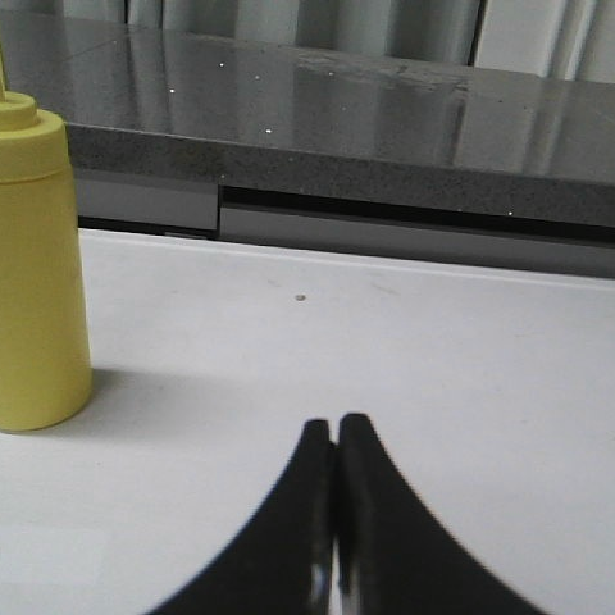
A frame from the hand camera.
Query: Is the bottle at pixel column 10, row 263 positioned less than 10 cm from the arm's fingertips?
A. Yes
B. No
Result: B
